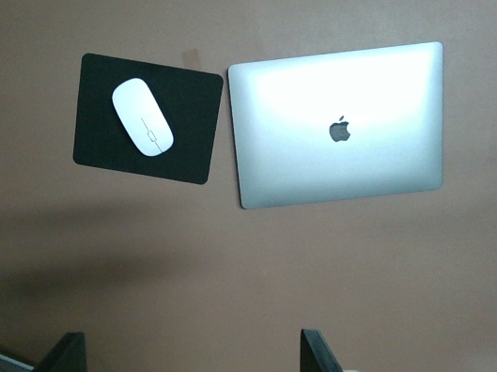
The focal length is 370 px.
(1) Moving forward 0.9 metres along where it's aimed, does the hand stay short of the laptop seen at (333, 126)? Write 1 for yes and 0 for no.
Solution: 0
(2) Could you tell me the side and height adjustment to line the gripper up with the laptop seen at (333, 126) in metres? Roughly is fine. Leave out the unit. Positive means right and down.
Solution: [0.18, -0.14]
